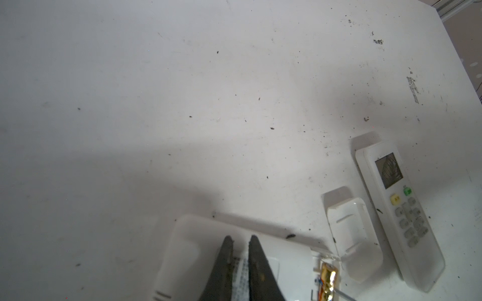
Q: Would sliding the gold battery at [328, 275] leftward in the image start closing the horizontal gap to the white remote control?
A: no
Q: The gold battery at [328, 275] never gets reached by a sideways scan starting at the image centre if the scan goes which way, right or left?
A: left
Q: When the white remote control is dragged toward the photo's centre, which side of it leads, right or left?
A: left
